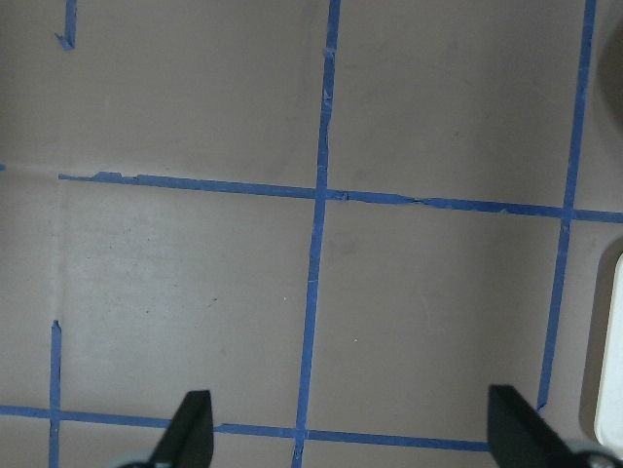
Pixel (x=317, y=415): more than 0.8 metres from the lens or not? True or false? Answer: False
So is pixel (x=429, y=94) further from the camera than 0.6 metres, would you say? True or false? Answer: False
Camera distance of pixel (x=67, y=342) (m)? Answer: 0.440 metres
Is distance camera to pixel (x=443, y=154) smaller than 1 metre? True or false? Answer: True
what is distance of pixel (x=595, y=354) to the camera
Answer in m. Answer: 0.447 metres
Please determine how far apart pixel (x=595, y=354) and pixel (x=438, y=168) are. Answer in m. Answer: 0.243 metres
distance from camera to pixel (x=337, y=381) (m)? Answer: 0.448 metres
